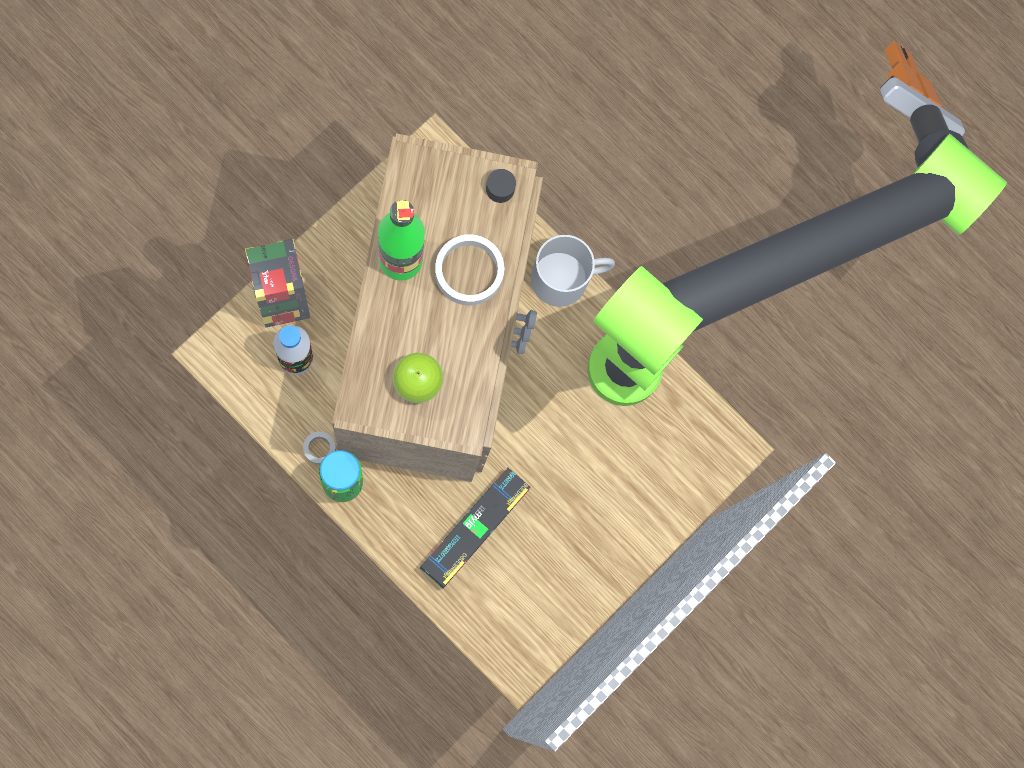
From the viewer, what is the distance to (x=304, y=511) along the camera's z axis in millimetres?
3264

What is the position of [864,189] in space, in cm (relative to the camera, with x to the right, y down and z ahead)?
(72.6, -40.1, 346.7)

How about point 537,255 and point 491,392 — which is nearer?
point 491,392

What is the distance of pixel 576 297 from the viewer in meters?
2.556

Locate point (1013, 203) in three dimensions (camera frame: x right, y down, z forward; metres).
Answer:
(1.038, -0.374, 3.484)

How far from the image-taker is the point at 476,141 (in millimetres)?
3426

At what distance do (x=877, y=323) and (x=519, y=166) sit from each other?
1.315 meters

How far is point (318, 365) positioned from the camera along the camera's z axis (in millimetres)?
2545

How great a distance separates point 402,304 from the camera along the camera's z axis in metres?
2.290

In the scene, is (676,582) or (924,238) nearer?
(676,582)

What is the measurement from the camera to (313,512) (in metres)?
3.265

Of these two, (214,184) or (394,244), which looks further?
(214,184)

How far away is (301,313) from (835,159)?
141.9cm

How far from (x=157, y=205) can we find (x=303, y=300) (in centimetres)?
102.9

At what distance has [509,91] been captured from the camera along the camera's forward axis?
11.322 ft

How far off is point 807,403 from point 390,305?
1.333 meters

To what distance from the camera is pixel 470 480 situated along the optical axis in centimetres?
251.3

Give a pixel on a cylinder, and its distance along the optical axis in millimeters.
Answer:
(500, 185), 2300 millimeters
